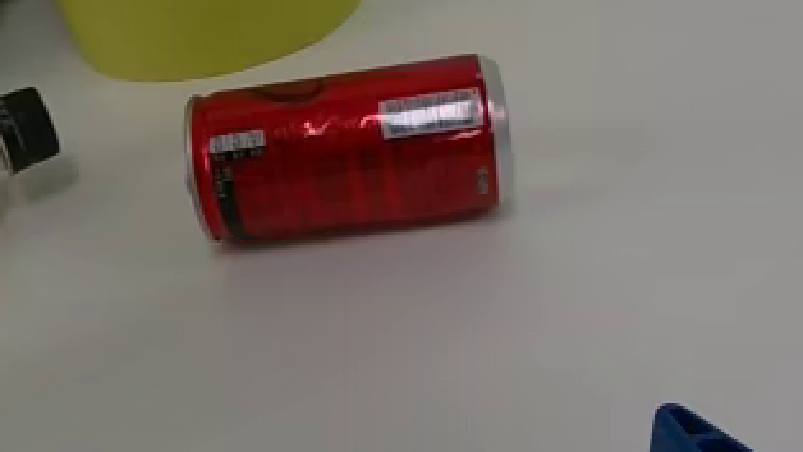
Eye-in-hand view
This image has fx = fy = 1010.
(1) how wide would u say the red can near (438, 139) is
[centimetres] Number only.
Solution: 5.2
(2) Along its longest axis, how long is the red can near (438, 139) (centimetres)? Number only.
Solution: 10.4
